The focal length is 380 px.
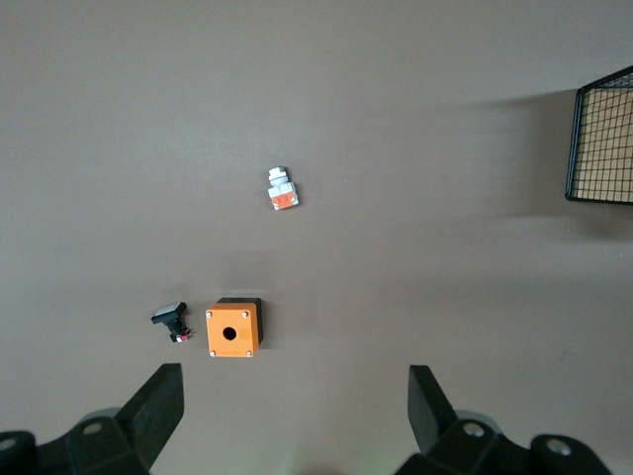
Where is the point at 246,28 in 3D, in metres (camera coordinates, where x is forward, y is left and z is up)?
(0.573, 0.110, 0.321)

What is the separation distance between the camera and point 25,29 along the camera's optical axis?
609 millimetres

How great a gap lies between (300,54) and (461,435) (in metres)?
0.579

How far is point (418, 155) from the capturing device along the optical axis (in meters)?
0.576

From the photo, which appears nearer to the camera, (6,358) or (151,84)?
(151,84)

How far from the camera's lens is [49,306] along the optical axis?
0.685 m

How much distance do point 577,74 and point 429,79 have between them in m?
0.203

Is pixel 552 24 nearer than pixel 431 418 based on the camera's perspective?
No

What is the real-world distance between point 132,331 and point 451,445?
0.692 metres

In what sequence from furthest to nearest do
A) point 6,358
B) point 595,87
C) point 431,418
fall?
point 6,358 → point 595,87 → point 431,418

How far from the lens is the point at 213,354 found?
0.600m

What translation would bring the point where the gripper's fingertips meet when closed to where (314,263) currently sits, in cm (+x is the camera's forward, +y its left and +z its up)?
(45.7, -0.1, 2.7)

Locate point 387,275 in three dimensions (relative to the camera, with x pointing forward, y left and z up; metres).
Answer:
(0.611, -0.107, -0.054)

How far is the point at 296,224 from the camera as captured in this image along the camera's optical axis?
61.3cm

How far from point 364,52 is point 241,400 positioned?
1.983 feet

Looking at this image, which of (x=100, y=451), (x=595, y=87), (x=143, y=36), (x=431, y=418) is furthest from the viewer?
(x=143, y=36)

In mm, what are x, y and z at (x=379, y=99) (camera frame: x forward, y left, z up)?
(570, -89, 212)

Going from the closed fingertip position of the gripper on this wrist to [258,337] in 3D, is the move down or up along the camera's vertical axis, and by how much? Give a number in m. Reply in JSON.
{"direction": "down", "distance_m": 0.093}

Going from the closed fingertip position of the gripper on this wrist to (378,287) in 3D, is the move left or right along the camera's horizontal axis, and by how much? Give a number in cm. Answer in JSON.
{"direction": "right", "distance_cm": 10.4}

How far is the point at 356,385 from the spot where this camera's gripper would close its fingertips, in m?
0.520

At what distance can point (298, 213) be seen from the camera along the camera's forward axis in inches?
24.03

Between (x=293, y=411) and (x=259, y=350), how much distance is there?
0.405 ft

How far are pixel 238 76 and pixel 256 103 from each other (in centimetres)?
4.8

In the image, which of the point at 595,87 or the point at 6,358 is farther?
the point at 6,358

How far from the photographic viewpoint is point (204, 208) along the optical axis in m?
0.626

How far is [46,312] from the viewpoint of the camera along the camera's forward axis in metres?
0.687

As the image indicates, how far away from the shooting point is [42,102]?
2.053ft
